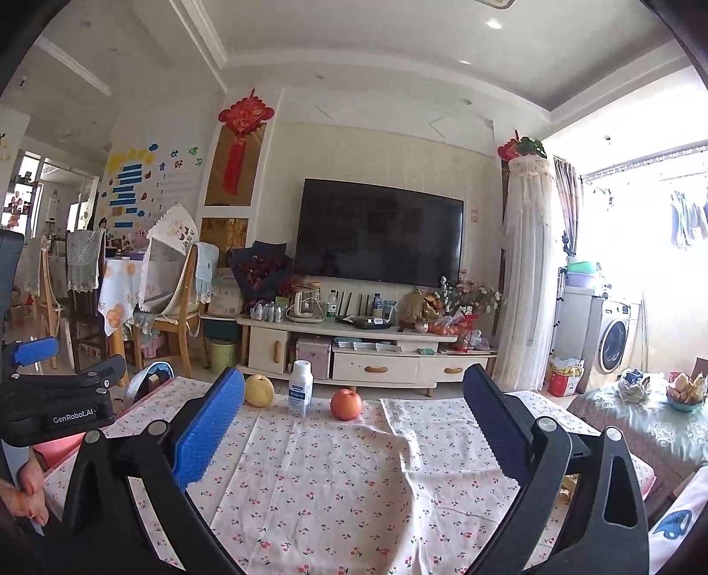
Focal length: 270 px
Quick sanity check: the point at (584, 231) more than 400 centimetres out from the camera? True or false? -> false
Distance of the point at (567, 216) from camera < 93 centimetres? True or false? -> false
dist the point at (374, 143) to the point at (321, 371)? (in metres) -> 1.718 metres
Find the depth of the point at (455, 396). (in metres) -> 1.723 metres
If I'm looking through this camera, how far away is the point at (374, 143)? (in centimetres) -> 190.1 centimetres
